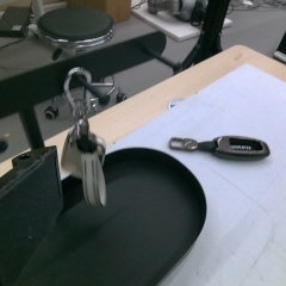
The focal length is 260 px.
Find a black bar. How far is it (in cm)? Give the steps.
Location: (19, 90)
Opposite edges: (26, 71), (38, 102)
Size in the image = √((38 − 26)² + (102 − 71)²) = 33 px
Real size ≈ 2.1 cm
Depth = focal length × real size ÷ size in the image = 260 × 2.1 ÷ 33 = 16.5 cm
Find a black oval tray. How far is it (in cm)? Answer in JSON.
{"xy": [144, 221], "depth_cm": 30.6}
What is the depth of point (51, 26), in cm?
102.4
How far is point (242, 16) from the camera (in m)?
2.62
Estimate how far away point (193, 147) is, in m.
0.39
